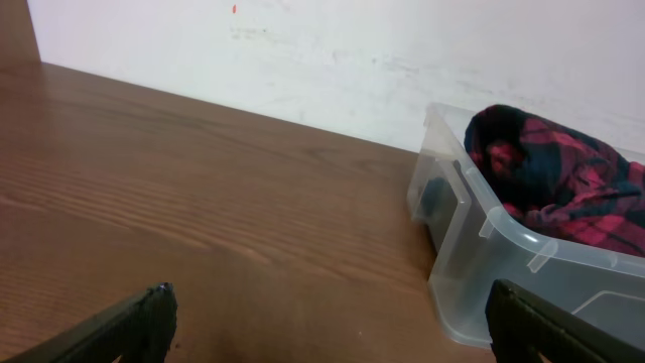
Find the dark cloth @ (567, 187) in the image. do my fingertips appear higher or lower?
The fingertips are lower in the image.
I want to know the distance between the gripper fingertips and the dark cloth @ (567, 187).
My estimate: 22.8 cm.
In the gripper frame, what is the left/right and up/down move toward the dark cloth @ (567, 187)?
Shift 17.7 cm to the right and 3.4 cm down.
